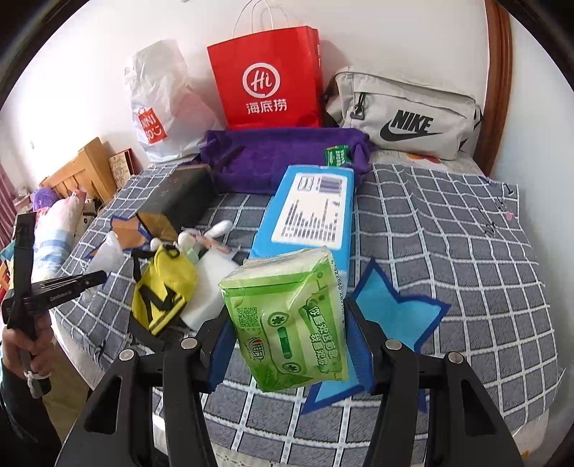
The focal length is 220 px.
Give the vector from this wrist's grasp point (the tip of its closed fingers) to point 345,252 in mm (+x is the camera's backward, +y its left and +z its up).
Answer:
(-58, -45, 30)

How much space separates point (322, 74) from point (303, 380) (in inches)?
23.45

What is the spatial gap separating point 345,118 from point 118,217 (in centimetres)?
53.8

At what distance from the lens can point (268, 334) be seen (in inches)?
3.79

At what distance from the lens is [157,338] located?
0.182m

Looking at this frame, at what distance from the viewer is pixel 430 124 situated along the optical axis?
13.34 inches

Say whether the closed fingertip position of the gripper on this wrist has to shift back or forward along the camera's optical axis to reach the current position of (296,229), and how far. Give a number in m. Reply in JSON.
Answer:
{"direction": "forward", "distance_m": 0.076}

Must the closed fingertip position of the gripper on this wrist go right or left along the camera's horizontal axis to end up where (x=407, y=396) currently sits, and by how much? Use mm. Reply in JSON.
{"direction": "right", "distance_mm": 34}

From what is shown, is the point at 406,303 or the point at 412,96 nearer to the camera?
the point at 406,303

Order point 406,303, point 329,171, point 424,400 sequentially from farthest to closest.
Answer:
point 329,171 > point 406,303 > point 424,400

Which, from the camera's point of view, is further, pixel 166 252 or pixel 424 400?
pixel 166 252

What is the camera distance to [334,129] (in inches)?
16.51

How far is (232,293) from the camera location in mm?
96

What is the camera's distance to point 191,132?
17.32 inches

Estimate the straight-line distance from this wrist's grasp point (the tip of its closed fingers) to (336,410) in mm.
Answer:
106

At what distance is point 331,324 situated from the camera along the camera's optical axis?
0.096 m

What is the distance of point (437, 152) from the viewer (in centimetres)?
37.7

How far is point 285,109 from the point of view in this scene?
0.419 metres

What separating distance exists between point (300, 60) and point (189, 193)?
33.7cm

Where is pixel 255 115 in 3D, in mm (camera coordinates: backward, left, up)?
(-443, 84, 296)

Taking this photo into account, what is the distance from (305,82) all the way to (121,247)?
472 millimetres

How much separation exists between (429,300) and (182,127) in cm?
56.1

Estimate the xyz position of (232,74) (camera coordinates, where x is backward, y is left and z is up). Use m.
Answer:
(-0.366, 0.130, 0.374)

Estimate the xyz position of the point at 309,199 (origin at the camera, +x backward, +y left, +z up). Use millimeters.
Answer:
(-231, -19, 48)

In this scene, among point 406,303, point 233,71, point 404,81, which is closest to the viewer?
point 406,303

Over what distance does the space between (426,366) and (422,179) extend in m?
0.370

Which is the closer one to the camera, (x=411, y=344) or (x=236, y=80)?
(x=411, y=344)
